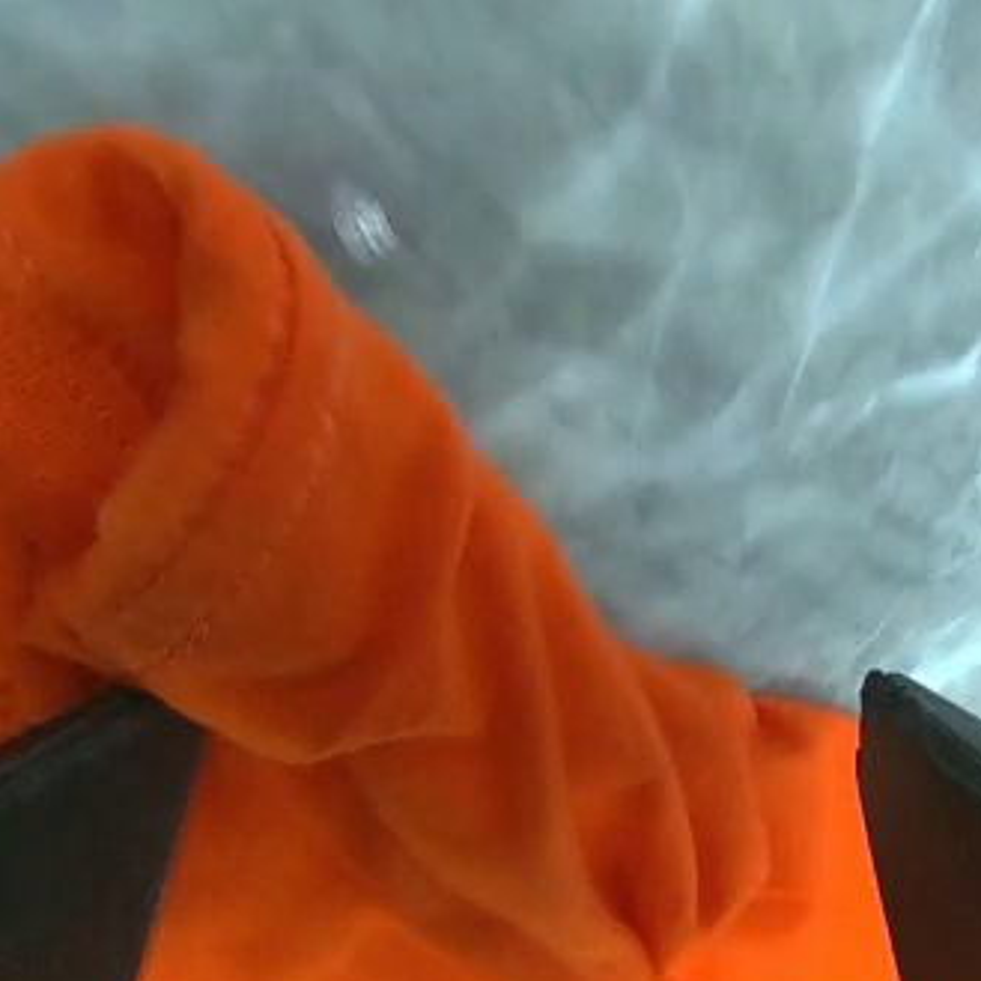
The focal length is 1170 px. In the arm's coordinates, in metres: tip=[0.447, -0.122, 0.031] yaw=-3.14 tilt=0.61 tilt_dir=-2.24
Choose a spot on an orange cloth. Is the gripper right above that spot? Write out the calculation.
Orange cloth: at (520, 970)
Where the gripper would land: (517, 690)
Gap right in the image ≈ 0.002 m
Gap up in the image ≈ -0.053 m
Image right, in the arm's axes = (cos(yaw), sin(yaw)) = (cos(-3.14), sin(-3.14)) = (-1.000, -0.002)
Image up, in the arm's axes = (-sin(yaw), cos(yaw)) = (0.002, -1.000)
Move = gap right · image right + gap up · image up = 0.002 · (-1.000, -0.002) + (-0.053) · (0.002, -1.000) = (-0.002, 0.053) m
Target = tip + move = (0.447, -0.122) + (-0.002, 0.053) = (0.445, -0.069) m
Length of the move = √((-0.002)² + 0.053²) = 0.053 m
Lined up (within 0.02 m)? 0.053 ≥ 0.02, so no
